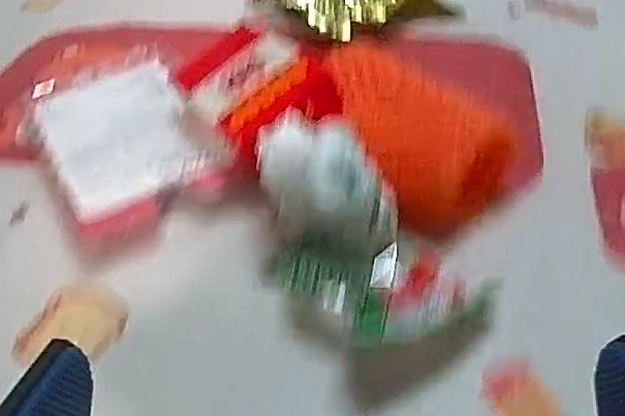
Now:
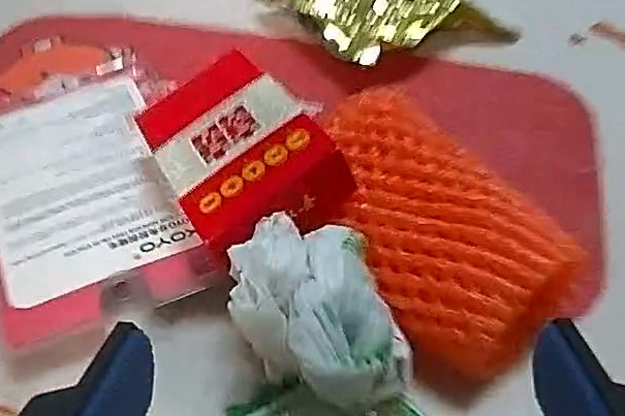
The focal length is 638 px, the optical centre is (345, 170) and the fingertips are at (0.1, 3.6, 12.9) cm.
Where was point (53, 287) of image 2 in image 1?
[118, 202]
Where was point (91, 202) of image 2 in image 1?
[139, 145]
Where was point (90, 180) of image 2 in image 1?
[135, 130]
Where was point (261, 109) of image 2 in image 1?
[268, 60]
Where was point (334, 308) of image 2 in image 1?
[337, 168]
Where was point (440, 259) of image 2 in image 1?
[411, 148]
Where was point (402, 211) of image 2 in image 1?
[379, 120]
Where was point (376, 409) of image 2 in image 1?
[374, 251]
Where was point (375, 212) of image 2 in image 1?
[360, 120]
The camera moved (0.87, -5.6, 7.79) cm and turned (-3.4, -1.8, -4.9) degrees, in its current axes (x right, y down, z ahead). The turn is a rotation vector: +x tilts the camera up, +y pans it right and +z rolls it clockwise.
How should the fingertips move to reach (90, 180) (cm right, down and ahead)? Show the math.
Same point in image 1: (135, 130)
Lens distortion: significant, but it mostly cancels in the depth
Without the rotation = (135, 130) rotated by (3.4, 1.8, 4.9) degrees = (161, 75)
Shift in y = 75 - 180 = -105 px
Pixels from centre = 75 - 170 = -95 px
Depth = (focal length * move down - pixels from centre * move ahead) / shift = (638 * (-5.6) - (-95) * 7.79) / (-105) = (-3572.8 - (-740.05)) / (-105) = -2832.75 / (-105) = 27.0 cm
Right of the camera: about -11.5 cm
Down from the camera: about 0.5 cm
Offset = (right, down, depth) - fingertips = (-11.5, 0.5, 27.0) - (0.1, 3.6, 12.9) = (-11.6, -3.1, 14.1) cm
If I closed now, would that point be between the fingertips? no
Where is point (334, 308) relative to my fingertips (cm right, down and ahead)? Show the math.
Same point in image 1: (337, 168)
Lens distortion: small
Without the rotation = (337, 168) rotated by (3.4, 1.8, 4.9) degrees = (359, 130)
Shift in y = 130 - 308 = -178 px
Pixels from centre = 130 - 170 = -40 px
Depth = (focal length * move down - pixels from centre * move ahead) / shift = (638 * (-5.6) - (-40) * 7.79) / (-178) = (-3572.8 - (-311.6)) / (-178) = -3261.2 / (-178) = 18.3 cm
Right of the camera = (x - centre x) * depth / focal length = (334 - 345) * 18.3 / 638 = -0.3 cm
Down from the camera = (y - centre y) * depth / focal length = (308 - 170) * 18.3 / 638 = 4.0 cm
Offset = (right, down, depth) - fingertips = (-0.3, 4.0, 18.3) - (0.1, 3.6, 12.9) = (-0.4, 0.4, 5.4) cm
If I closed now, would that point be between the fingertips? no
